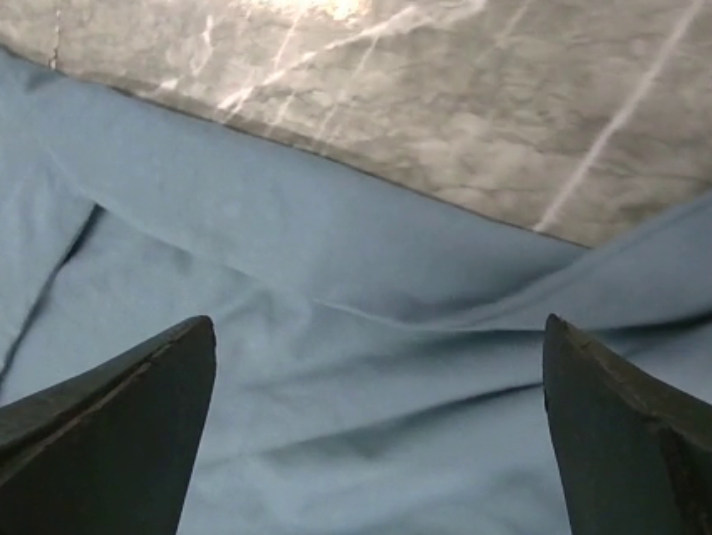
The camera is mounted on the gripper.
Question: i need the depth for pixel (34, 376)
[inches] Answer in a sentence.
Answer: Along the camera's viewing axis, pixel (34, 376) is 10.5 in out.

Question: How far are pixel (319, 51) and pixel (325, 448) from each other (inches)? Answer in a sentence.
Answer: distance from pixel (319, 51) to pixel (325, 448) is roughly 5.7 in

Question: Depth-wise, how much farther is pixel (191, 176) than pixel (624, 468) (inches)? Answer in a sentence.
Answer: With pixel (624, 468) set to zero depth, pixel (191, 176) sits at 5.0 in.

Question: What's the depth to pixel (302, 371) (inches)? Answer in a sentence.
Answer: The depth of pixel (302, 371) is 9.6 in.

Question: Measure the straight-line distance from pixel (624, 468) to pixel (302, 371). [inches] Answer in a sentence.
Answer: distance from pixel (624, 468) to pixel (302, 371) is roughly 6.4 in

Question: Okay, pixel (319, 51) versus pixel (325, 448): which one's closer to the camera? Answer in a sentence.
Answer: When pixel (319, 51) and pixel (325, 448) are compared by distance to the camera, the closer is pixel (319, 51).

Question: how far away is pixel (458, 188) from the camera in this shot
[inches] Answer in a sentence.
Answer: The image puts pixel (458, 188) at a depth of 8.7 in.

